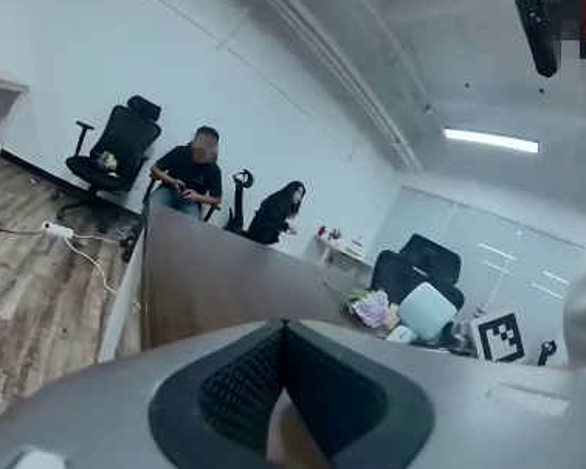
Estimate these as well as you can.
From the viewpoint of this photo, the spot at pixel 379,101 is 2.72 m away.
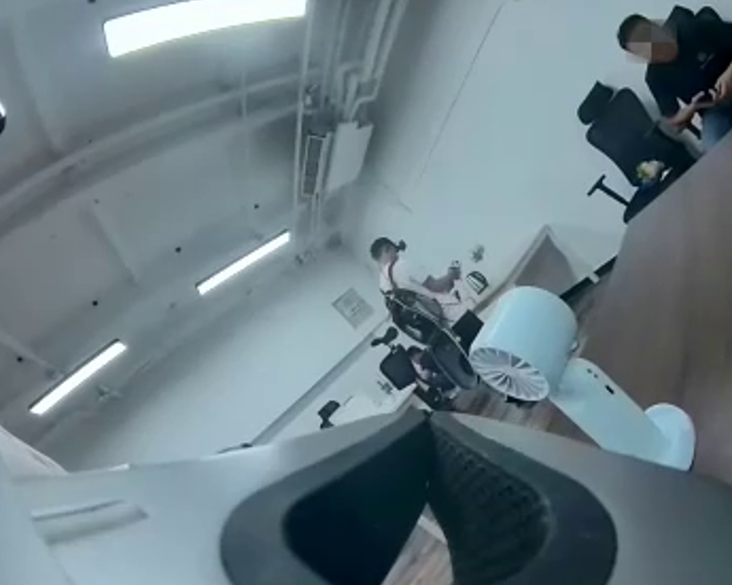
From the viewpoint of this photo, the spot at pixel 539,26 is 1.62 m away.
